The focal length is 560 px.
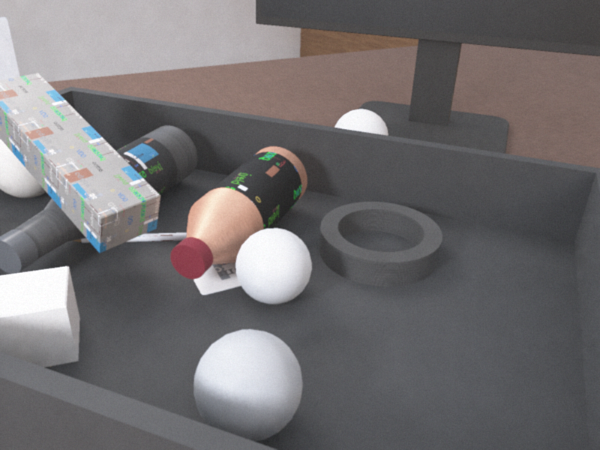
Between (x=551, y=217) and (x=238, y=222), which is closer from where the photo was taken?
(x=238, y=222)

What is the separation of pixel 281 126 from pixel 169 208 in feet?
0.474

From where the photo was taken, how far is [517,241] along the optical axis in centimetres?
52.9

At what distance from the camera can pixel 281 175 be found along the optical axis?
0.513 meters

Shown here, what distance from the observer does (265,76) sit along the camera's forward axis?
103.9 cm

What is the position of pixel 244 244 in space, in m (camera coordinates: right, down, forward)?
(-0.041, 0.014, 0.420)

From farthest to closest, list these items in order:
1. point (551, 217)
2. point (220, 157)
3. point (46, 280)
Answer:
point (220, 157) → point (551, 217) → point (46, 280)

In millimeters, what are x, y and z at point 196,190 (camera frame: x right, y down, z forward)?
(-112, -37, 605)

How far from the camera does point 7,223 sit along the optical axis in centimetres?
53.4

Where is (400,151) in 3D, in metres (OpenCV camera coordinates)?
(0.099, -0.073, 0.552)

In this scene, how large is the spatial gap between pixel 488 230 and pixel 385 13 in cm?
35.3

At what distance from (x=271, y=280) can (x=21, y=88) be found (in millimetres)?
281

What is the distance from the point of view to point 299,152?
594 mm

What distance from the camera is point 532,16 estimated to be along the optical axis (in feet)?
2.236

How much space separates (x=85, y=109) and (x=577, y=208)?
554mm

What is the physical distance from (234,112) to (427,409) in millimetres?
387

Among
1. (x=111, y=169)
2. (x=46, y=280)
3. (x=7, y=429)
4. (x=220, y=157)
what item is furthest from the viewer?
(x=220, y=157)

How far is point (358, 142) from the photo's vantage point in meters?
0.564

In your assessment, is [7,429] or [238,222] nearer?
[7,429]

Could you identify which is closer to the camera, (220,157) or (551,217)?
(551,217)

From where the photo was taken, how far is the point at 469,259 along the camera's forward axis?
0.499 metres

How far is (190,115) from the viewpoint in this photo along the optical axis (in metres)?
0.623

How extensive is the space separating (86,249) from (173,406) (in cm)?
21.0
